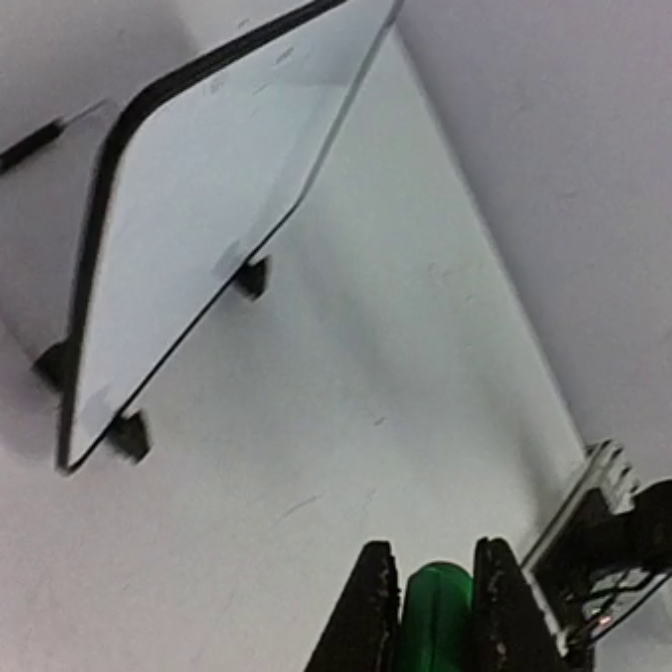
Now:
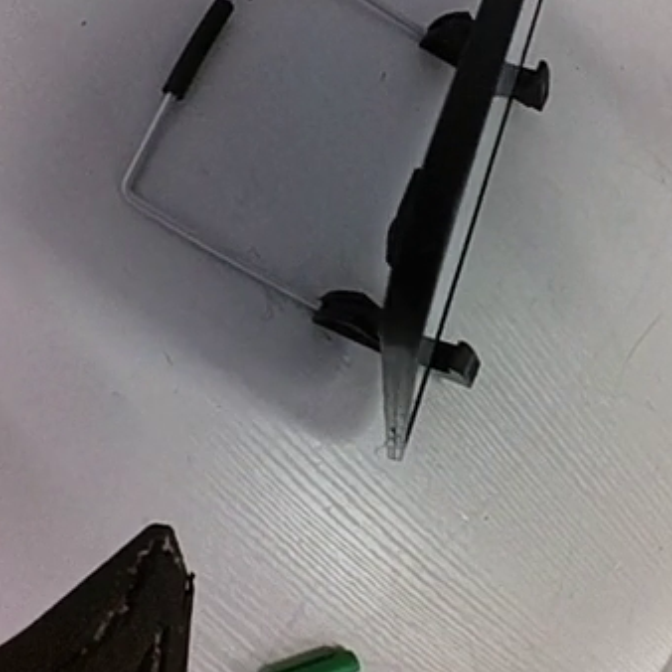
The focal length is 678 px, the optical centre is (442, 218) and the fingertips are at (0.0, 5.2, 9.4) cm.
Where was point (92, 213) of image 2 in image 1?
out of view
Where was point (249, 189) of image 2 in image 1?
[20, 256]
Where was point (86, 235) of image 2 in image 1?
out of view
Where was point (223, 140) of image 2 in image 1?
[19, 214]
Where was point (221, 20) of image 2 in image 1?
[52, 136]
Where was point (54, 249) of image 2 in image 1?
out of view
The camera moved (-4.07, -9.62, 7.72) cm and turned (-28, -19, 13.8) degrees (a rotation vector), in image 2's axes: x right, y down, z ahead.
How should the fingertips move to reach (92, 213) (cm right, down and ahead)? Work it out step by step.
Match in image 1: out of view, so can't triangulate
Depth ≈ 24.8 cm
Right of the camera ≈ -14.1 cm
Down from the camera ≈ -0.2 cm
From the fingertips = (right, down, depth) − fingertips = (-14.1, -0.2, 24.8) − (0.0, 5.2, 9.4) = (-14.1, -5.4, 15.4) cm
Is that point where the fingertips would close? no
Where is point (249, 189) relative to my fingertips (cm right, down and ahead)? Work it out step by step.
Match in image 1: (20, 256)
Lens distortion: too large to triangulate
Depth ≈ 28.5 cm
Right of the camera ≈ -8.3 cm
Down from the camera ≈ -1.2 cm
From the fingertips = (right, down, depth) − fingertips = (-8.3, -1.2, 28.5) − (0.0, 5.2, 9.4) = (-8.3, -6.4, 19.1) cm
Is that point where the fingertips would close? no
